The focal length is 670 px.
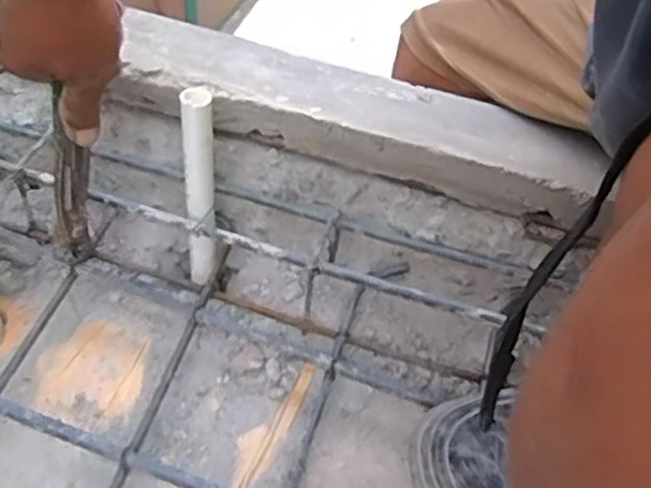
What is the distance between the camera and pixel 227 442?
51.0cm

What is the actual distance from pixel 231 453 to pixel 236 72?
29.4cm

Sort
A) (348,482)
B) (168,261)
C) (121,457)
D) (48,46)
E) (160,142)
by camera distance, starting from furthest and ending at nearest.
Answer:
(168,261) → (160,142) → (348,482) → (121,457) → (48,46)

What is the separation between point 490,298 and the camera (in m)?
0.56

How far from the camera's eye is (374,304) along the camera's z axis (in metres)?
0.58

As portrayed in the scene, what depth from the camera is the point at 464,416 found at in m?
0.46

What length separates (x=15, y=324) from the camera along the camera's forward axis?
1.811 feet

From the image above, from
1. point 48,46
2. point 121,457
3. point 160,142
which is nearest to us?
point 48,46

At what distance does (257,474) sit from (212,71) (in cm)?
31.1

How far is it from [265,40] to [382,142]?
1.40 meters

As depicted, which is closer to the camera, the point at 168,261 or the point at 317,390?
the point at 317,390

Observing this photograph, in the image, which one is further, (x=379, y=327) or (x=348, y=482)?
(x=379, y=327)

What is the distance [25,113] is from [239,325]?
26.4cm

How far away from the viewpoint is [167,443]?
49.9 cm

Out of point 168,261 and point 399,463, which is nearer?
point 399,463

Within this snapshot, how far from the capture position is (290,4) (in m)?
1.83

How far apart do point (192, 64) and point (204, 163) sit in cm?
9.3

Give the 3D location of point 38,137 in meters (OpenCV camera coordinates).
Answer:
(-0.251, -0.093, 0.584)

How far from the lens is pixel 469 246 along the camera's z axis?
0.53 m

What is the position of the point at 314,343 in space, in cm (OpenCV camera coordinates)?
(-0.9, 8.2, 56.3)

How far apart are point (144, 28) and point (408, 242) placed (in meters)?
0.29

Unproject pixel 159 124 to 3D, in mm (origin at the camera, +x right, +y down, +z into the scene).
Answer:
(-138, -99, 553)

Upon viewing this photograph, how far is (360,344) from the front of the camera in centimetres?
55.5
